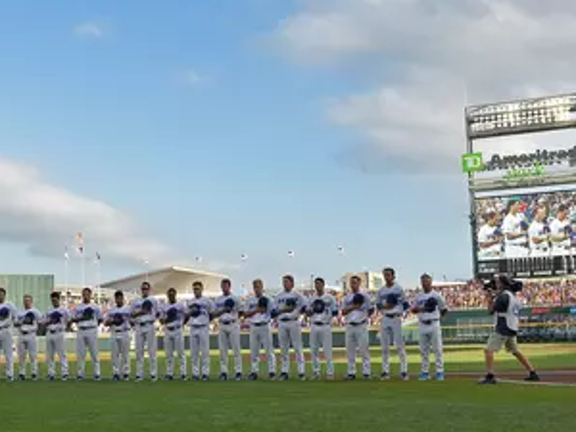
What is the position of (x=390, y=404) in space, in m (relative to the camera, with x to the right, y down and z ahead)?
(1.38, 2.54, 11.86)

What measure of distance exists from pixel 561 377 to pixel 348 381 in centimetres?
419

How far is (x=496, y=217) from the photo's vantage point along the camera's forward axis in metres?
58.8

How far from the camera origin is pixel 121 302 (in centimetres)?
2126

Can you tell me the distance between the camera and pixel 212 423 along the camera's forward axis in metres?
9.72

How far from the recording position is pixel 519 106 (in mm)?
64193

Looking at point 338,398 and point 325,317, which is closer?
point 338,398

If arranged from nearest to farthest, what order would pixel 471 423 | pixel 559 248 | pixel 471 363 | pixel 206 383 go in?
pixel 471 423, pixel 206 383, pixel 471 363, pixel 559 248

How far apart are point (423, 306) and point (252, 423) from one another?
877cm

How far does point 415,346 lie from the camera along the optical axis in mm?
44520

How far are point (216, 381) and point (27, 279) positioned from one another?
183 feet

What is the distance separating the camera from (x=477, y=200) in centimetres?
5971

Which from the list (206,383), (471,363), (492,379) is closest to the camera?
(492,379)

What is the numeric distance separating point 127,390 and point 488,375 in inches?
256

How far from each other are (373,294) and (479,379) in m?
3.72

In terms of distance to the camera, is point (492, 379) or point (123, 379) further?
point (123, 379)

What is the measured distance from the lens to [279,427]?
925 cm

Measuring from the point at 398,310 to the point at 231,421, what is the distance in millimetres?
8697

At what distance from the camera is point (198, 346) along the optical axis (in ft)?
66.9

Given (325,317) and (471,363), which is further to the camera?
(471,363)

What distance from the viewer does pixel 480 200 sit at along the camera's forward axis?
2344 inches

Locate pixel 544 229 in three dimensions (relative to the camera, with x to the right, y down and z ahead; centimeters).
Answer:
(1664, 88, 5763)

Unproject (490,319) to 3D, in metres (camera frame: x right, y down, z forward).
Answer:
(11.65, 5.97, 50.91)
